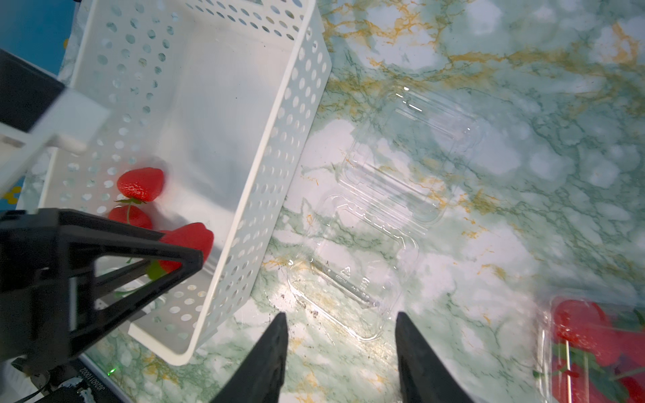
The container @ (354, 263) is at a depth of 237 mm.
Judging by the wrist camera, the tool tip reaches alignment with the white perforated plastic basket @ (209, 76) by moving up.
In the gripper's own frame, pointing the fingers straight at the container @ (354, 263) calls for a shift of 20 mm right and 76 mm down.
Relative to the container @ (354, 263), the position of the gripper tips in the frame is lower.
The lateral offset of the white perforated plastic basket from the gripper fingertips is 156 mm left.
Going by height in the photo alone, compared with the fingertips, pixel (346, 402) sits lower.
